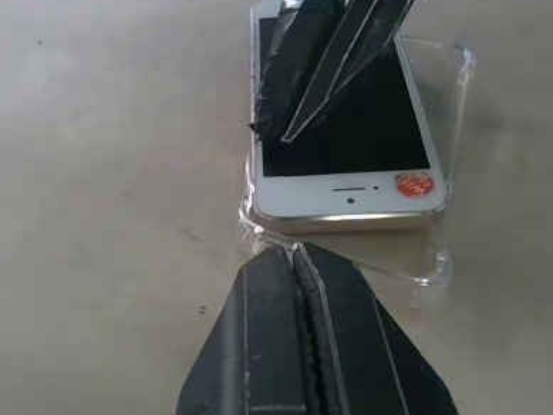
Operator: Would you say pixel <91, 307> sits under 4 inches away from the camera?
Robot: Nope
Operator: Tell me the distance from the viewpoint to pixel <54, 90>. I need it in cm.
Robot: 20.6 centimetres
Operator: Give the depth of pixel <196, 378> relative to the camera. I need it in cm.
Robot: 6.7 centimetres
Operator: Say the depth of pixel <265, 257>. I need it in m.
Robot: 0.088 metres
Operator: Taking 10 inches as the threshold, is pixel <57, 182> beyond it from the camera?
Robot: Nope
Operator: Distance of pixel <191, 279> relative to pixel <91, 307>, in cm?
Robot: 2.8 centimetres
